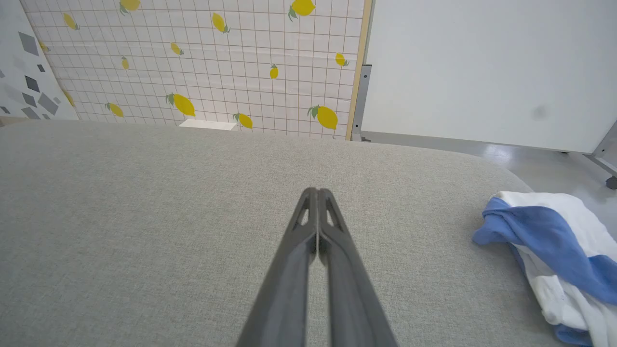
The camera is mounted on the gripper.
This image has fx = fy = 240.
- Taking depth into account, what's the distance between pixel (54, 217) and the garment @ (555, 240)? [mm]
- around 510 mm
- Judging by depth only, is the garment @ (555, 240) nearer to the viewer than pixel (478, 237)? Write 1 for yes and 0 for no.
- 1
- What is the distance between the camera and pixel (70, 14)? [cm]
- around 80.6 cm
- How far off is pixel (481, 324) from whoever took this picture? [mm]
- around 190 mm
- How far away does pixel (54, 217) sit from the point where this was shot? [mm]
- around 255 mm
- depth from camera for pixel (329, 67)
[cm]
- around 81.4 cm
